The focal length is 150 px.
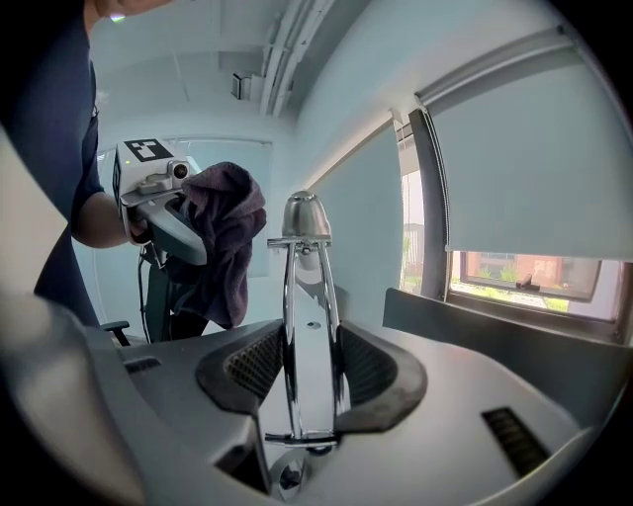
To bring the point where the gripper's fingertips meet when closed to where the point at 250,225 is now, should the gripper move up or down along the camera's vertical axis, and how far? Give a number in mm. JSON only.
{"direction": "up", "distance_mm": 74}

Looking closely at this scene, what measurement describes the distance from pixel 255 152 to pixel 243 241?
193.9 cm

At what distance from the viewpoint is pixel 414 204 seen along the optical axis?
56.8 centimetres

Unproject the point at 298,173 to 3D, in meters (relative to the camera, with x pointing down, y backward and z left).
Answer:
(-0.805, -1.461, 0.190)

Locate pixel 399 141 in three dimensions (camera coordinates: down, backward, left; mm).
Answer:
(-485, -532, -370)

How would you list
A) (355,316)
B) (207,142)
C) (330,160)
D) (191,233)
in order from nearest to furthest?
1. (191,233)
2. (355,316)
3. (330,160)
4. (207,142)

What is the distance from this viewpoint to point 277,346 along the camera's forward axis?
0.083 metres

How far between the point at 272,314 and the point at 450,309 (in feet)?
2.505

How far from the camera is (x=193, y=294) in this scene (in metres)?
0.115

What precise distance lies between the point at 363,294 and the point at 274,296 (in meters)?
0.622

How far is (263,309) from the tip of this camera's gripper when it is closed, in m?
0.819

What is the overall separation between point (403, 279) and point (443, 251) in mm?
197

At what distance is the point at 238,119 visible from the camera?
1385mm

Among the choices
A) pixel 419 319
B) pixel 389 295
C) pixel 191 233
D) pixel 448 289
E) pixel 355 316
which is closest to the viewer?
pixel 191 233

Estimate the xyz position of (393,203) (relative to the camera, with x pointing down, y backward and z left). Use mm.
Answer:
(-200, -579, -326)

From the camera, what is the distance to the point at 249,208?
0.113 m

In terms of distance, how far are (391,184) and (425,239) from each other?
279 millimetres

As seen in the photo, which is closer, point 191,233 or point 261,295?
point 191,233

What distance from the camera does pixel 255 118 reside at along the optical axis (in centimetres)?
145.5

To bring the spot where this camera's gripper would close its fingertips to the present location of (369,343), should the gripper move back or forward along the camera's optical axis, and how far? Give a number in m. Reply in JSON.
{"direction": "back", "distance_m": 0.045}

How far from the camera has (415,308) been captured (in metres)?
0.294

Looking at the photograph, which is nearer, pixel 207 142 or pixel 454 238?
pixel 454 238

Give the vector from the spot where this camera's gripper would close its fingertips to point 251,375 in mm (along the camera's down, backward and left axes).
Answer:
(10, 48, 25)

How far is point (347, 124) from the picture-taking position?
2.186 feet

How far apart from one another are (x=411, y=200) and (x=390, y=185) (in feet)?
0.379

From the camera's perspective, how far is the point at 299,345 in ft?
1.676
